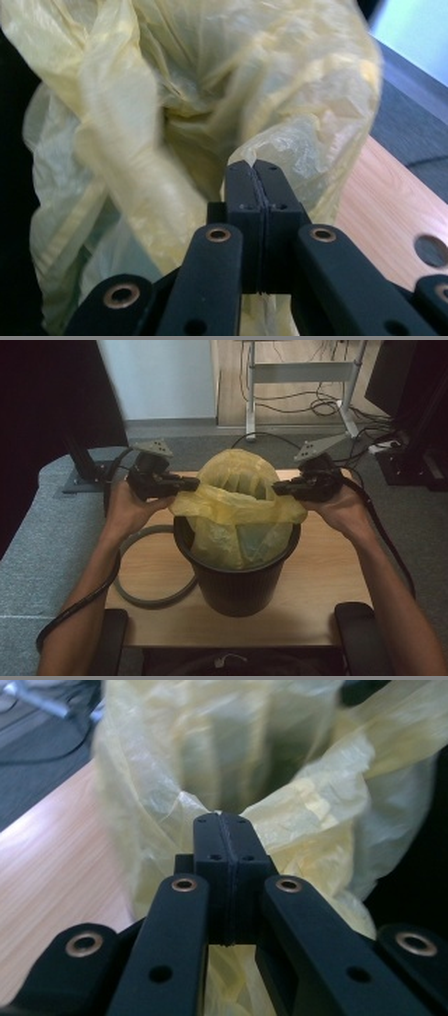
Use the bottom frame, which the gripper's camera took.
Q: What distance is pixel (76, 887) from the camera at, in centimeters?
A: 41.8
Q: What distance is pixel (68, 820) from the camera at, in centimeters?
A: 48.2
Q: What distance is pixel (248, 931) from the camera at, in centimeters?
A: 9.6
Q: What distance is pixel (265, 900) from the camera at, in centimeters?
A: 8.1
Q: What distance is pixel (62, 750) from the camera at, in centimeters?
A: 148.5
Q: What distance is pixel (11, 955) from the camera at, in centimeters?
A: 35.7
